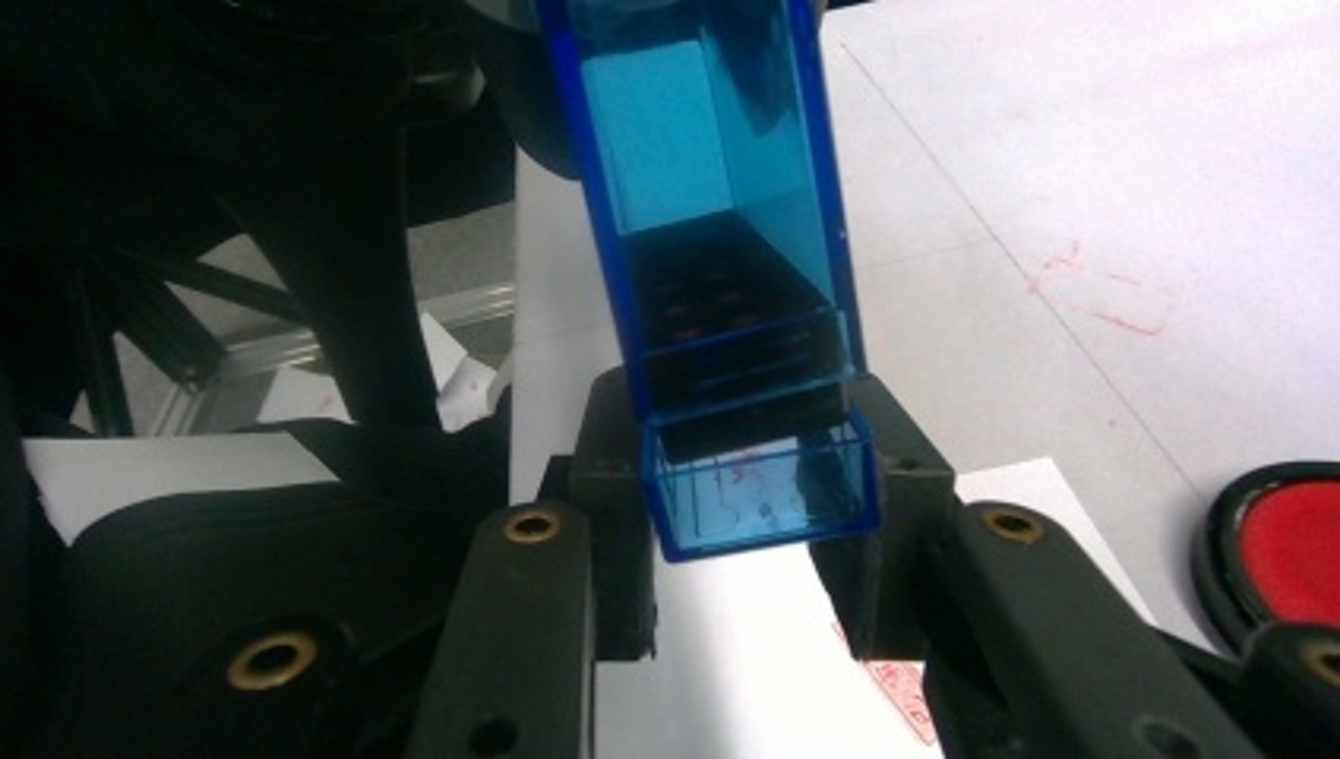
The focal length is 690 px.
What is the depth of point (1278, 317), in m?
0.226
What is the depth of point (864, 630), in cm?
8.0
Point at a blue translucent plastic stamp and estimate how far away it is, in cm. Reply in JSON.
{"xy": [690, 276], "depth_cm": 8.2}
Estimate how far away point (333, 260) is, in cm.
37.5
